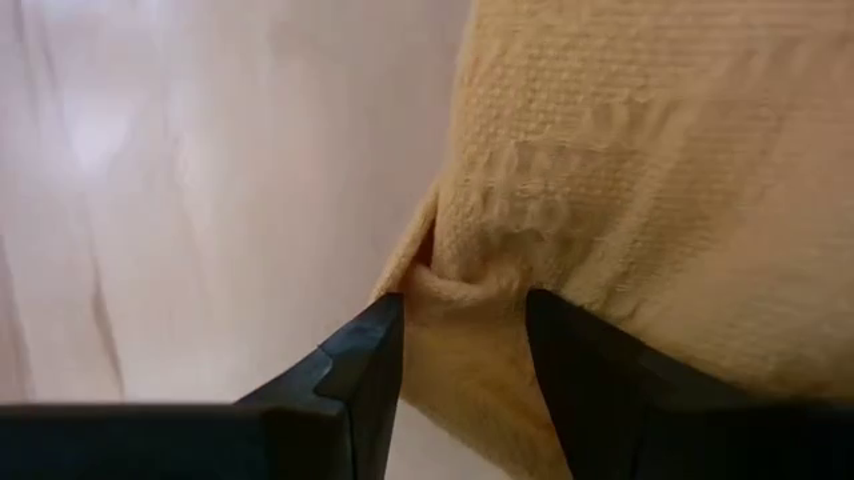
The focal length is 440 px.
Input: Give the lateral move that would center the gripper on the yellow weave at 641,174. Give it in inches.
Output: Right by 1.4 inches
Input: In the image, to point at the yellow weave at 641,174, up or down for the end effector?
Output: Up
